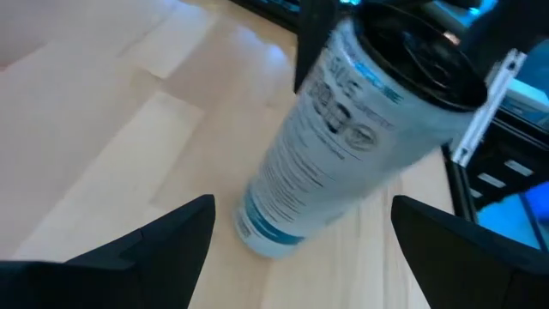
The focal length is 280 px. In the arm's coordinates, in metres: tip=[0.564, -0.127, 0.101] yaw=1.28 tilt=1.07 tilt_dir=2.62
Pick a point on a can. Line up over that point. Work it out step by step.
Can: pixel (386, 104)
Where the gripper would land: (234, 275)
Gap right in the image ≈ 0.008 m
Gap up in the image ≈ 0.014 m
Image right, in the arm's axes = (cos(yaw), sin(yaw)) = (cos(1.28), sin(1.28)) = (0.287, 0.958)
Image up, in the arm's axes = (-sin(yaw), cos(yaw)) = (-0.958, 0.287)
Move = gap right × image right + gap up × image up = 0.008 × (0.287, 0.958) + 0.014 × (-0.958, 0.287) = (-0.011, 0.012) m
Target = tip + move = (0.564, -0.127) + (-0.011, 0.012) = (0.553, -0.115) m
Distance to move = √((-0.011)² + 0.012²) = 0.016 m
Lined up to begin with (within 0.02 m)? 0.016 < 0.02, so yes
